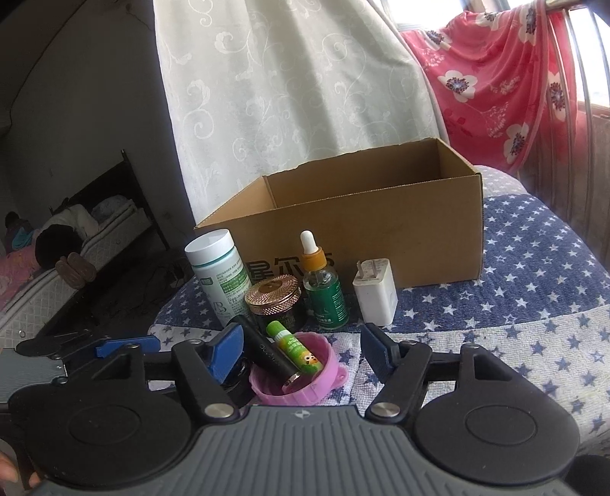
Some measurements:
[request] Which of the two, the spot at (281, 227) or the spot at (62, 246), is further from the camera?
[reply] The spot at (62, 246)
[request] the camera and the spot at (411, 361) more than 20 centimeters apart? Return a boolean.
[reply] False
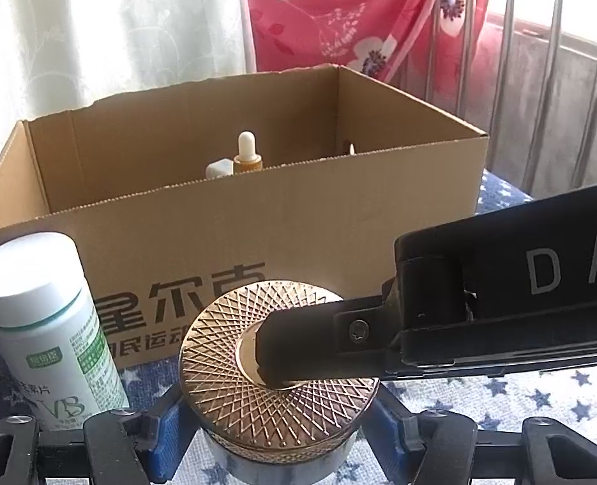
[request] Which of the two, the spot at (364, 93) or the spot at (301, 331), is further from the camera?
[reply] The spot at (364, 93)
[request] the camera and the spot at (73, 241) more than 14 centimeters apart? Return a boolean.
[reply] True
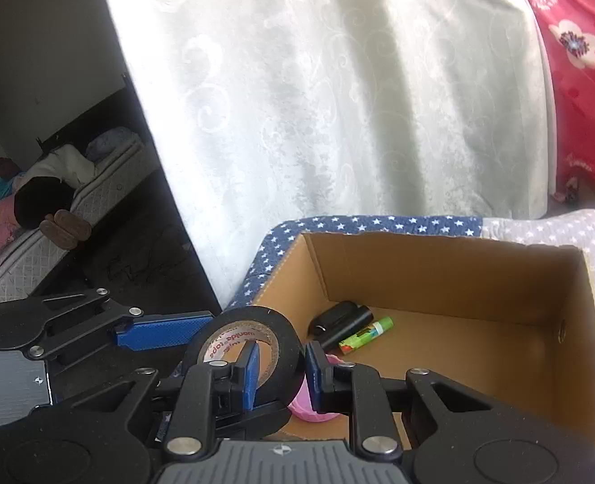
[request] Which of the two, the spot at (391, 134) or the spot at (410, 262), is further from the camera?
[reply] The spot at (391, 134)
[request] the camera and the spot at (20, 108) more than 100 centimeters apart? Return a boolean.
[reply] True
